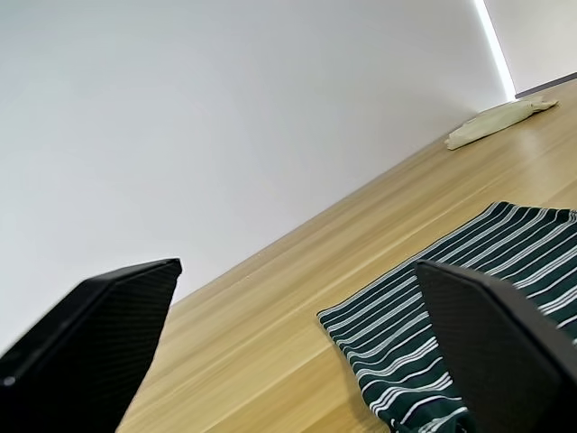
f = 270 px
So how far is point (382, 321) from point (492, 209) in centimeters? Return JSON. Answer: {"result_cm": 22.3}
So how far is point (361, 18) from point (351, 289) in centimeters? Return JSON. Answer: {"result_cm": 72.8}
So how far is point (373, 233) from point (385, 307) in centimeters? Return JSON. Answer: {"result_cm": 20.9}
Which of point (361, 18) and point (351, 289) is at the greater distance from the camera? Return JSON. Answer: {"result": "point (361, 18)"}
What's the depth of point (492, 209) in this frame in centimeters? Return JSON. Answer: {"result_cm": 36.0}
